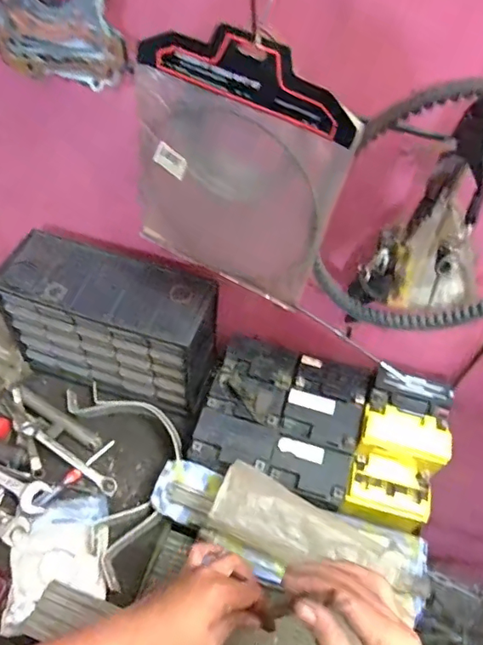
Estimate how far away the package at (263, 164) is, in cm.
51.0
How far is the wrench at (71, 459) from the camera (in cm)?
75.0
